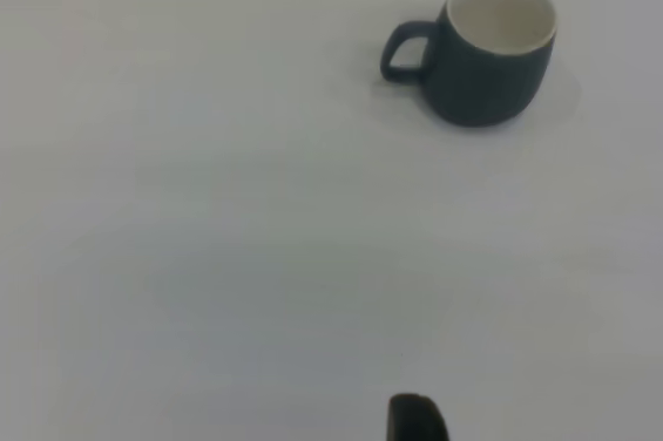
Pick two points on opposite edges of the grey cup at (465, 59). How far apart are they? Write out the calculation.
Actual size ~ 12.2 cm
Endpoints: (381, 59), (549, 59)
Size in the image = 549 - 381 = 168 px
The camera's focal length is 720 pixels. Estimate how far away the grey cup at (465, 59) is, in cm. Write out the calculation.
Depth = focal length * actual size / size in the image = 720 * 12.2 / 168 = 52.3 cm
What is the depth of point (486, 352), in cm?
49.4
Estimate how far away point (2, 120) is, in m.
0.565
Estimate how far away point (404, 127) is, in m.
0.571
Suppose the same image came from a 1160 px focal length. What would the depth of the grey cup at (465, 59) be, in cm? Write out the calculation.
Depth = focal length * actual size / size in the image = 1160 * 12.2 / 168 = 84.2 cm
